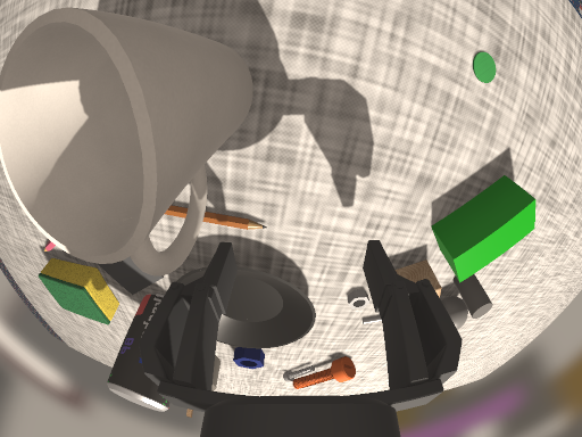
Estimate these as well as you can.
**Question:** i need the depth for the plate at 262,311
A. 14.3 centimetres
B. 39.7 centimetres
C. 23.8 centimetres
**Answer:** C.

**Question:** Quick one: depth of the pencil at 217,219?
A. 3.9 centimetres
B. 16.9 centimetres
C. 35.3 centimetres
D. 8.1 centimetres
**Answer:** B.

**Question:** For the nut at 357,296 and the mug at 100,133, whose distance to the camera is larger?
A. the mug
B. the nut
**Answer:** B.

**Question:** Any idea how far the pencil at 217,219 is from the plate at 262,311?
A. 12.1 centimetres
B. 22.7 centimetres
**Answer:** A.

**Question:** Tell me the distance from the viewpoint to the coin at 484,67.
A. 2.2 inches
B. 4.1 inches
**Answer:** B.

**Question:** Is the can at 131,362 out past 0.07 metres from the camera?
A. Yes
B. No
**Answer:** A.

